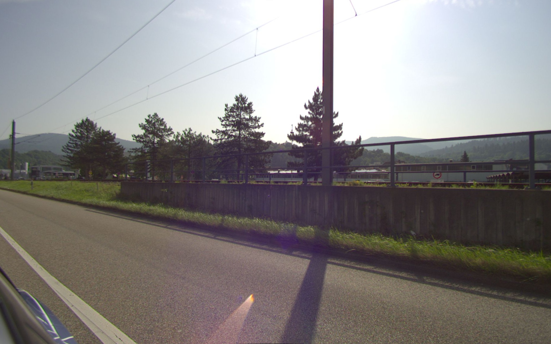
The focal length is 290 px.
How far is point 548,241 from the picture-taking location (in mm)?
4685

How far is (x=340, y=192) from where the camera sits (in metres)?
7.12

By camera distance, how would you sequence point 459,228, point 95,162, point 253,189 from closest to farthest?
point 459,228 < point 253,189 < point 95,162

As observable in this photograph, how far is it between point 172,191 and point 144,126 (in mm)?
43308

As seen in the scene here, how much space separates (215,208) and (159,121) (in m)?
46.3

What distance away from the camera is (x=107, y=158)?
65.4m

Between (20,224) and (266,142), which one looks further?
(266,142)

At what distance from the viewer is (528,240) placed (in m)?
4.82

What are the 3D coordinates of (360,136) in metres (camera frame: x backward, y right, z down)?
(-26.30, 8.22, -3.07)

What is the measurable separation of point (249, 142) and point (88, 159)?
4651 cm

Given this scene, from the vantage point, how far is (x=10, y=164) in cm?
4484

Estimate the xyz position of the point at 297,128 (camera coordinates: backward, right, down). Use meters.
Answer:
(-30.05, 2.76, -4.36)

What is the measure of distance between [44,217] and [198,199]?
6006 millimetres

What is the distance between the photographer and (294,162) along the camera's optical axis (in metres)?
29.7

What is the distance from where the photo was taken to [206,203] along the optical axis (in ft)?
34.7

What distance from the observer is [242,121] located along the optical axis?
122 feet

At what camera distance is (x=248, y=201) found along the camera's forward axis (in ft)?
29.9

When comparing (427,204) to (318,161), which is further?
(318,161)

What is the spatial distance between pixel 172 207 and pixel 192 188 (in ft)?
4.07

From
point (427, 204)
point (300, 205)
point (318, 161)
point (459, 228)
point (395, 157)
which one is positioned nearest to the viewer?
point (459, 228)

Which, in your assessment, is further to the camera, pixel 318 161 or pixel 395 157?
pixel 318 161

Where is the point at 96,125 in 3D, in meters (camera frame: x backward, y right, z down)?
(-76.22, -46.59, -11.75)

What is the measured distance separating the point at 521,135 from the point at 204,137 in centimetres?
4220
